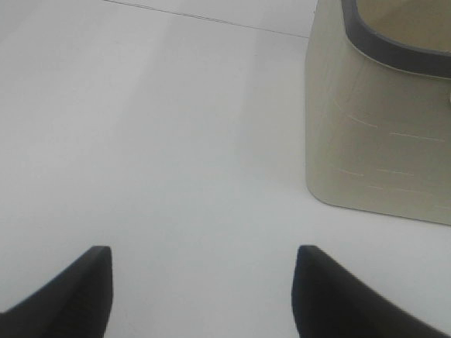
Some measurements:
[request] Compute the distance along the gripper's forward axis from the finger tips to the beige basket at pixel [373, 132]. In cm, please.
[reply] about 22.1 cm
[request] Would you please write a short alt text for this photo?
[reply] A beige container with a dark rim sits on a plain white surface, with two dark gripper fingers in the foreground.
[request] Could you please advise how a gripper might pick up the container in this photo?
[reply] Grasp it by the rim of one wall, with one finger inside and one outside, and lift gently.
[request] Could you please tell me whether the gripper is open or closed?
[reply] It is open.
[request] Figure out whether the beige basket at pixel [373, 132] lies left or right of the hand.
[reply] right
